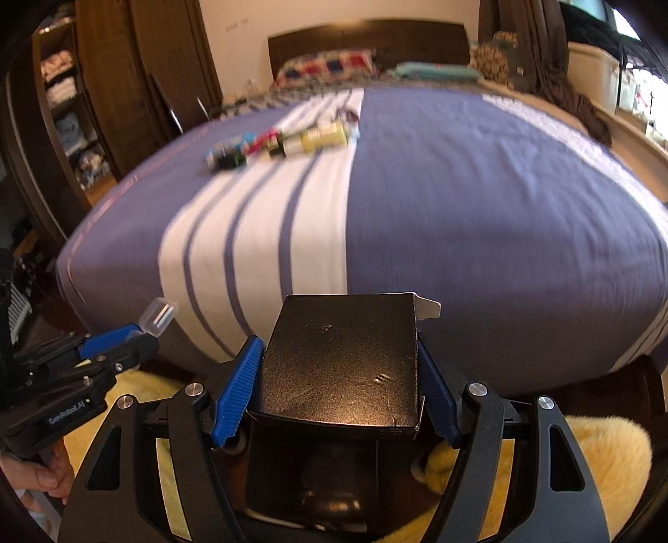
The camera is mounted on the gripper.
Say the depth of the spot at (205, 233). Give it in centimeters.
About 22 centimeters.
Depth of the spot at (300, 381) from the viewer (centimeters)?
The camera is 10 centimeters from the spot at (300, 381).
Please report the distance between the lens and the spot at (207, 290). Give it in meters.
Around 0.22 meters.
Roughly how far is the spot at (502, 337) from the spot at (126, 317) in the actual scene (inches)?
About 17 inches apart.
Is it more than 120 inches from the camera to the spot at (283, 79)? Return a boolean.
False
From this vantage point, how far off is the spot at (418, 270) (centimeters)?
That's 17 centimeters.
